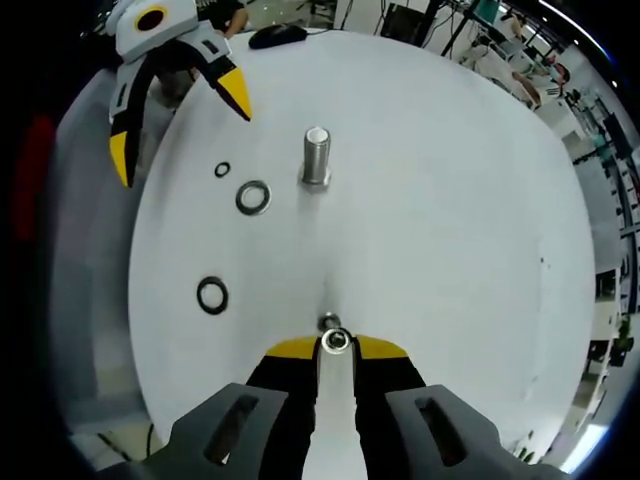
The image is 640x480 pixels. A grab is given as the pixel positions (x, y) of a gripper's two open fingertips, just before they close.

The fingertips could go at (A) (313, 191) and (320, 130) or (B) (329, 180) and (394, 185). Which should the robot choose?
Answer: A

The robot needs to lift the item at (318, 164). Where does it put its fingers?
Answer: [[287, 144], [347, 175]]

